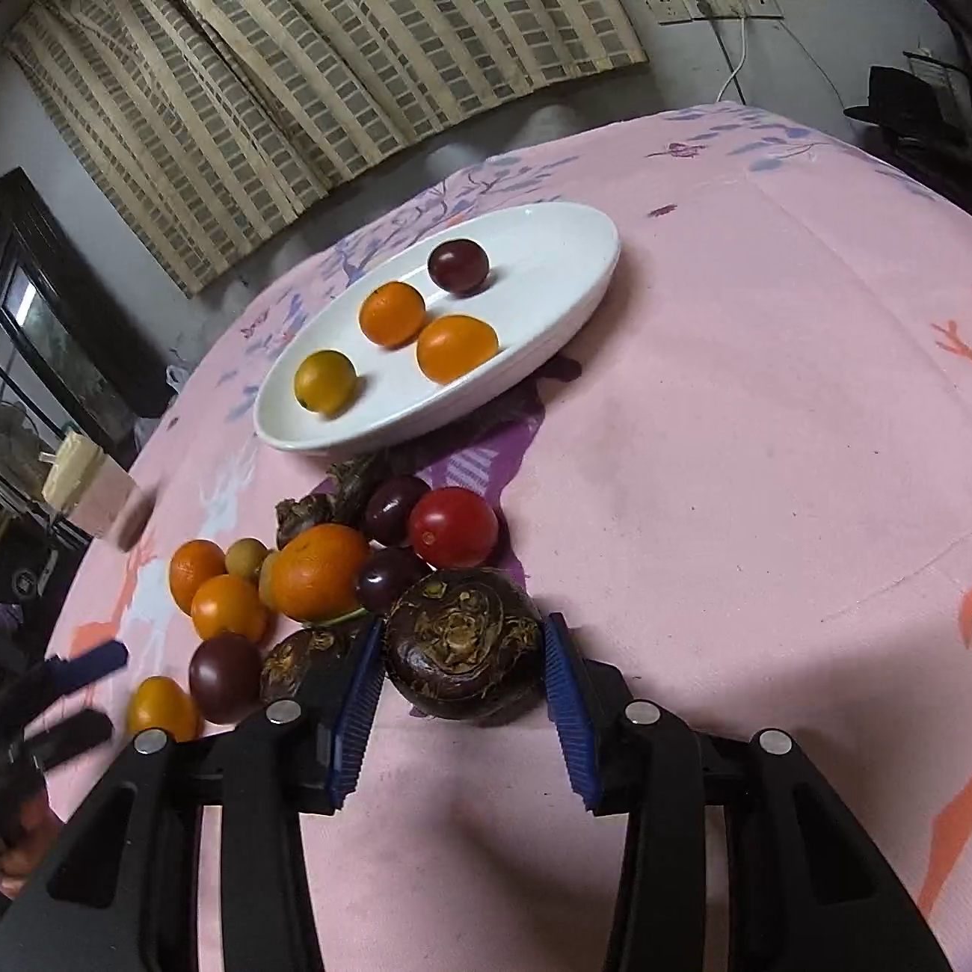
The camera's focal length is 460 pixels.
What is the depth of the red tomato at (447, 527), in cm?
15.3
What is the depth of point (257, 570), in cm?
21.1
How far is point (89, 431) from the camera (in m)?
1.519
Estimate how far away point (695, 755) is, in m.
0.064
